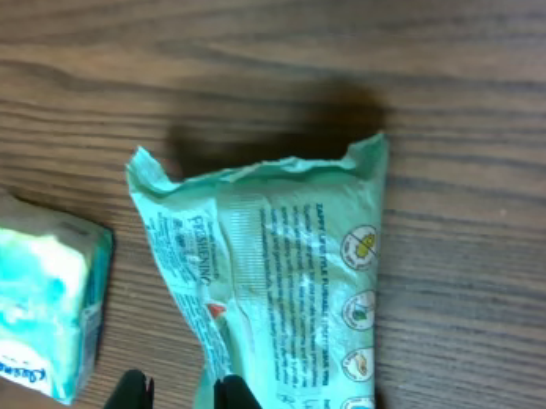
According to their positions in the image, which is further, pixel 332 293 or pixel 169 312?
pixel 169 312

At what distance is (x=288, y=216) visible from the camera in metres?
0.141

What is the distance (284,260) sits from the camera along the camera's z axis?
0.470ft

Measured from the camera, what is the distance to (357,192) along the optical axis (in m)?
0.141

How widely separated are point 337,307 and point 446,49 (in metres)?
0.077

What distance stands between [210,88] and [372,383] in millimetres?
106

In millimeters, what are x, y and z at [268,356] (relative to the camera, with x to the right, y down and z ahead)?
(-2, 47, 160)

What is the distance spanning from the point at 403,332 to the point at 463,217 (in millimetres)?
46

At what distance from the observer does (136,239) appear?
19.2cm

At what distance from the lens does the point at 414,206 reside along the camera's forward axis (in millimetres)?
165

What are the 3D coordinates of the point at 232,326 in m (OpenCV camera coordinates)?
(-0.013, 0.037, 0.155)

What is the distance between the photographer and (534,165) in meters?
0.154

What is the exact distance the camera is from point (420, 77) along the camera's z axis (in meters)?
0.152

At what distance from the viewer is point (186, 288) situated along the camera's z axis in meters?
0.154

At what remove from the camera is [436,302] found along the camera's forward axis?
0.574 ft

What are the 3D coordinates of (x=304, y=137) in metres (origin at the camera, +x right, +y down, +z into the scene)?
(0.009, -0.021, 0.165)

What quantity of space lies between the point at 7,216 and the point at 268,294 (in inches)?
4.26

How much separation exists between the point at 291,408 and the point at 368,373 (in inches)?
1.16

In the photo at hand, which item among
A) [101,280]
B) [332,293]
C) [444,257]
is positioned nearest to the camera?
[332,293]

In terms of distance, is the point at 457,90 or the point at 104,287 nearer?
the point at 457,90

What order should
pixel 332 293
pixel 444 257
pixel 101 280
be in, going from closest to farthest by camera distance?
pixel 332 293 < pixel 444 257 < pixel 101 280

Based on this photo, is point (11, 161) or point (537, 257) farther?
point (11, 161)
